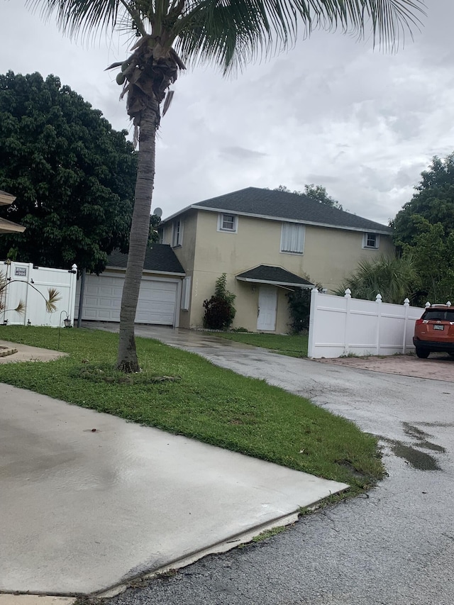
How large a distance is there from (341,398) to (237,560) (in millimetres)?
6159

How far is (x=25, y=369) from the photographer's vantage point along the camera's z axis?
8539mm

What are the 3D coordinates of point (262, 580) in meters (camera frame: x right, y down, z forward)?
(0.20, 1.62, 3.16)

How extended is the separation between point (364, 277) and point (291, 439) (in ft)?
62.3

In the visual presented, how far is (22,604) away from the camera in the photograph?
9.01 ft

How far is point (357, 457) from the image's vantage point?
218 inches

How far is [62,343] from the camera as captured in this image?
1262 centimetres

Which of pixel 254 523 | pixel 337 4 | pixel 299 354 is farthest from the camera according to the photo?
pixel 299 354

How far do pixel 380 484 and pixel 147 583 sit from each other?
2665 mm

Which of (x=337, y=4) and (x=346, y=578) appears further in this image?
(x=337, y=4)

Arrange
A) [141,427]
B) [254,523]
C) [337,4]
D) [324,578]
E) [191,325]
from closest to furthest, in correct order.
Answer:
[324,578], [254,523], [141,427], [337,4], [191,325]

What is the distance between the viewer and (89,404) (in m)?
6.83

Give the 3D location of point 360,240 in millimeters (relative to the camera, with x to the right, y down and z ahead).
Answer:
(6803, -3193, 27781)

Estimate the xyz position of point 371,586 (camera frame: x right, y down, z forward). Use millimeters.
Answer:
(844, 1659, 3176)

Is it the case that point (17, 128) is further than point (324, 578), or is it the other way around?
point (17, 128)

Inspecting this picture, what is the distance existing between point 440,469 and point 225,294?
19249 millimetres

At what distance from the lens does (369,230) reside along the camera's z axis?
1086 inches

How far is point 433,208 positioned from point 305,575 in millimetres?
27440

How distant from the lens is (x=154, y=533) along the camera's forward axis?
3596 millimetres

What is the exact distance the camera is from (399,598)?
306 centimetres

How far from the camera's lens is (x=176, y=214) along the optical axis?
26516 millimetres

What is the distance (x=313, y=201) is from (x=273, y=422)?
24231mm

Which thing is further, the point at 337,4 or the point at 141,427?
the point at 337,4
